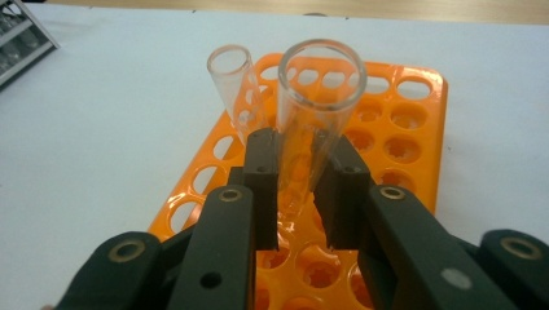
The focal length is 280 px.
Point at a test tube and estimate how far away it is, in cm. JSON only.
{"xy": [231, 70], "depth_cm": 9.8}
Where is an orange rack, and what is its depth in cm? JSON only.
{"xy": [310, 278], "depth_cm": 11.5}
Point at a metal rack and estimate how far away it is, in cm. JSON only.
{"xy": [27, 41], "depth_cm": 34.9}
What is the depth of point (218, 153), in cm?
16.9
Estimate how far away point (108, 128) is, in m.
0.263
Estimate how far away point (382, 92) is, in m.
0.178
